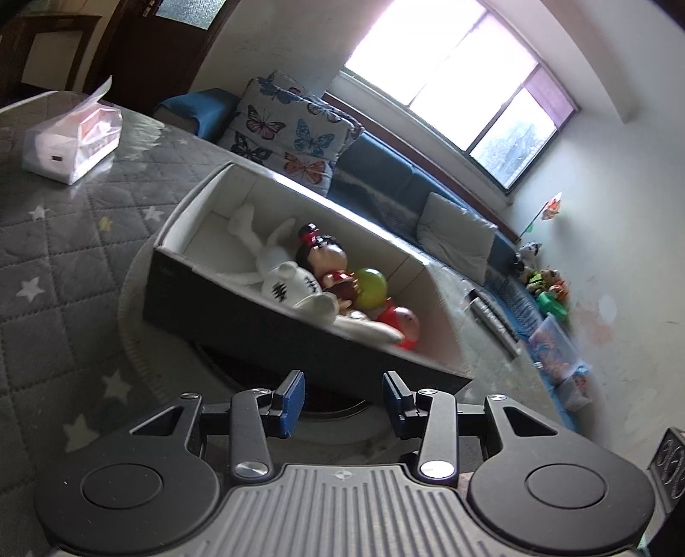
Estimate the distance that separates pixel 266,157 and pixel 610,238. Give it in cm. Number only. 234.2
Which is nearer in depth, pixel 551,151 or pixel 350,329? pixel 350,329
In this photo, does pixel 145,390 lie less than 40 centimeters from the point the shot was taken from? yes
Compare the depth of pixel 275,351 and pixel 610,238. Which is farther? pixel 610,238
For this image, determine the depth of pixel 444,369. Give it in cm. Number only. 25.0
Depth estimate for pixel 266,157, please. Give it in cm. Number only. 135.3
